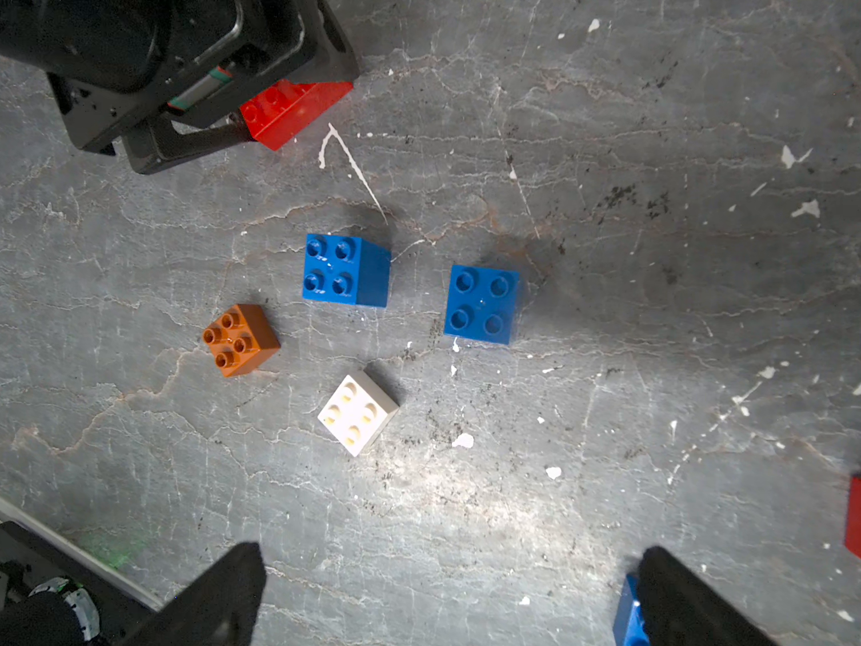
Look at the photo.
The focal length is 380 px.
How much further along its pointing direction must the tool tip go to reach the level of the blue lego brick at (347, 265)?
A) 5.9 cm
B) 2.7 cm
C) 12.6 cm
-> C) 12.6 cm
How far from the tips of my gripper is the white square brick at (359, 408)?
A) 13.3 cm
B) 31.5 cm
C) 20.5 cm
-> A) 13.3 cm
In the image, to point at the blue lego brick at (347, 265), up or down for the end effector?
A) up
B) down
-> A) up
Would the gripper have to move left or right to meet the blue lego brick at (347, 265)?
A) right
B) left
-> B) left
